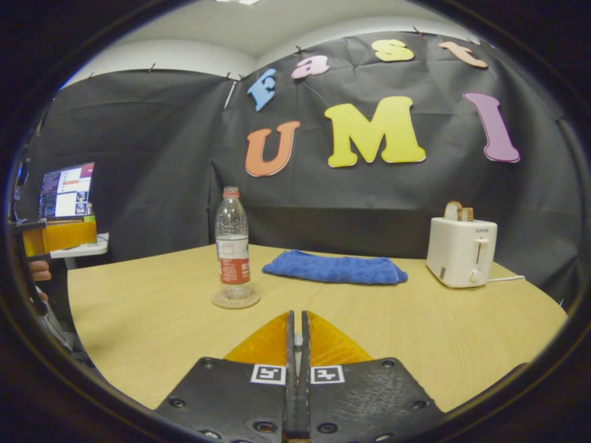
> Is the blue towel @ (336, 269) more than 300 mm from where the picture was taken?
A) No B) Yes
B
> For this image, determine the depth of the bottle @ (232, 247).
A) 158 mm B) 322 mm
B
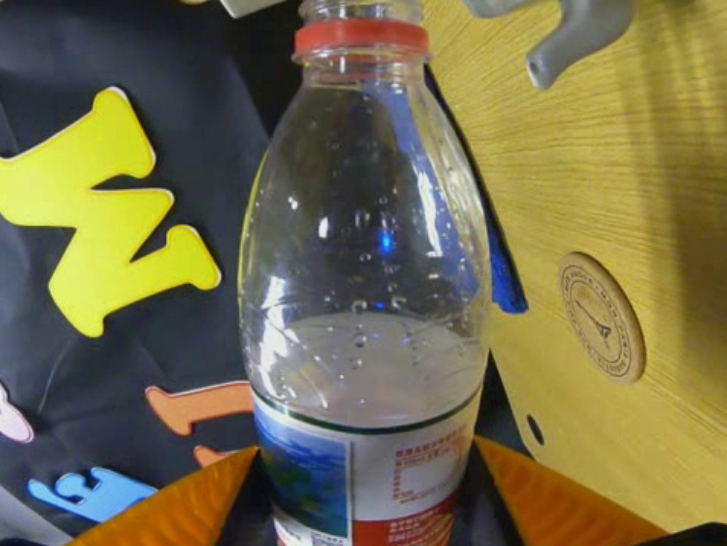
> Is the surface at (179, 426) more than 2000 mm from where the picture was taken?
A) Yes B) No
B
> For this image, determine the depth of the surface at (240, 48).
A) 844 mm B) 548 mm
B
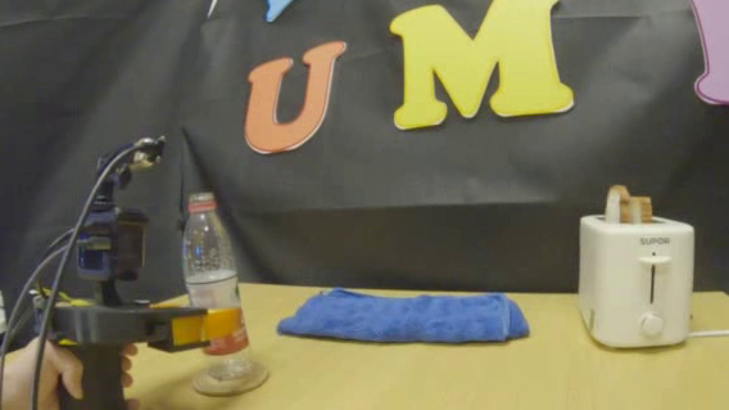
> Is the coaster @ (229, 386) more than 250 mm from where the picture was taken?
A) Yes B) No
A
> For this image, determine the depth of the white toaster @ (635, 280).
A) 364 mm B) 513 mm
A
